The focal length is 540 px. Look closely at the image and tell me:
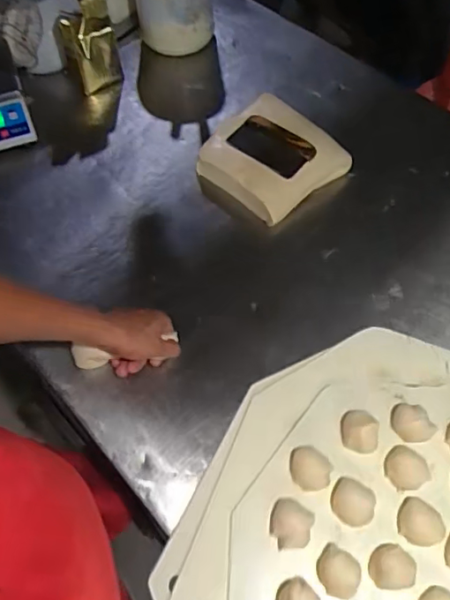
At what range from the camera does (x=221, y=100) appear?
107.5cm

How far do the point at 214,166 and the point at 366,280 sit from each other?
1.064 feet

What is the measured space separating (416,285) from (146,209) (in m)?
0.47

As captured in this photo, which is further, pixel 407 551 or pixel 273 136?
pixel 273 136

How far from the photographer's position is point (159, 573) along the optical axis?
0.64 meters

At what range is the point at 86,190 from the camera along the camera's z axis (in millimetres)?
950

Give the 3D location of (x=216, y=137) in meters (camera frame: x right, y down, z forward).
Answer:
(-0.015, -0.297, 0.956)

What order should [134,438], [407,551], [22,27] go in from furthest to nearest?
1. [22,27]
2. [134,438]
3. [407,551]

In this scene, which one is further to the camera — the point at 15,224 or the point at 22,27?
the point at 22,27

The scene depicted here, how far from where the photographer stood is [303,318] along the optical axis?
0.85 meters

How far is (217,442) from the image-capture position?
729mm

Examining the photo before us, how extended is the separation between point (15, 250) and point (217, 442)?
471 millimetres

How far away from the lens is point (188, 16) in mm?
1045

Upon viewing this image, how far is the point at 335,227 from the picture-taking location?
34.88 inches

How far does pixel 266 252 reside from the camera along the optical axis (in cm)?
88.5

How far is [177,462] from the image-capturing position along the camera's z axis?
72.0cm

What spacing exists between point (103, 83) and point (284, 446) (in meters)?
0.80

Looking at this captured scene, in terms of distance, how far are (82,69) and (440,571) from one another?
1016mm

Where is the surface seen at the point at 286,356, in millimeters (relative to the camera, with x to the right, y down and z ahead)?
(94, 85, 841)

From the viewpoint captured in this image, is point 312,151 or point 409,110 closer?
point 312,151

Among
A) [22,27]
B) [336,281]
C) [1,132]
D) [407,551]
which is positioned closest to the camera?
[407,551]

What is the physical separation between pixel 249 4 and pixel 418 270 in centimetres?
76.5

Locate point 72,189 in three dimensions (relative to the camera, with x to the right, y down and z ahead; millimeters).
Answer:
(-277, -202, 954)
